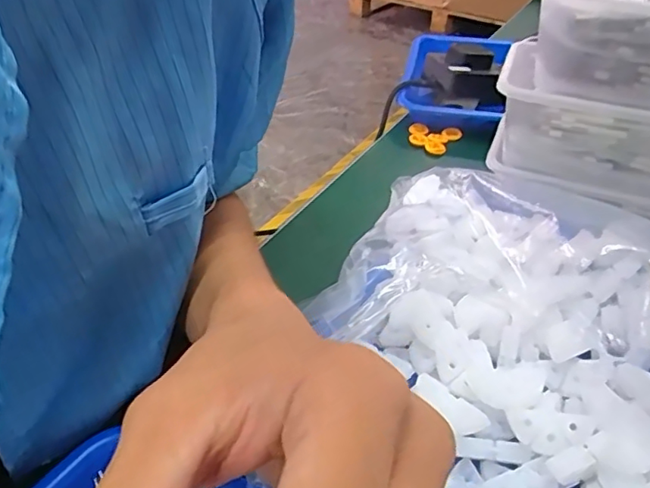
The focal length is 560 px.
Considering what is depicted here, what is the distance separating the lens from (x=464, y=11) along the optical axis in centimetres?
251.2

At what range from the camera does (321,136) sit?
205.4cm

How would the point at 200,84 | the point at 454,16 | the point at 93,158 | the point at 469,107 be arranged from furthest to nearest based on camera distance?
the point at 454,16, the point at 469,107, the point at 200,84, the point at 93,158

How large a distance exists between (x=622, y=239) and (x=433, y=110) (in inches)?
10.75

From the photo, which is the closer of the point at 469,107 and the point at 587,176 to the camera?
the point at 587,176

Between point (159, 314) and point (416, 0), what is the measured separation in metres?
2.721

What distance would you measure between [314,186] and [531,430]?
1478 mm

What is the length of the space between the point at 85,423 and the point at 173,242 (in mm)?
97

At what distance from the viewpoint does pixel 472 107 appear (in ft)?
1.830

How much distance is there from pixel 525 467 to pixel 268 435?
17.7 centimetres

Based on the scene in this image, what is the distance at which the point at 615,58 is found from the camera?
0.337m

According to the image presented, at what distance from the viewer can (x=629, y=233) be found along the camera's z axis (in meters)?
0.335

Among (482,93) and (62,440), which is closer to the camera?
(62,440)

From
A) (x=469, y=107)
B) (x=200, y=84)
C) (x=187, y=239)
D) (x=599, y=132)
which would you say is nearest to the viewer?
(x=200, y=84)

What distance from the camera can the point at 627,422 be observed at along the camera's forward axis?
0.259 metres

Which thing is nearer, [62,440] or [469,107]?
[62,440]

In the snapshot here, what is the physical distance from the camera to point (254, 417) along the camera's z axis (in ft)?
0.447

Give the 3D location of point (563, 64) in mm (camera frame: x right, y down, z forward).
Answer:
(149, -113, 350)

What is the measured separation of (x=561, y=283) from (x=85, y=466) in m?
0.281

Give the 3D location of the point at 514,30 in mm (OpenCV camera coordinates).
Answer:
(324, -364, 953)

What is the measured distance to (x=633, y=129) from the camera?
1.138 ft

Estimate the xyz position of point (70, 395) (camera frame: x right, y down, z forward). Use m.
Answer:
(-0.108, 0.064, 0.238)

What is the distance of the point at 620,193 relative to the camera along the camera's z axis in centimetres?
37.0
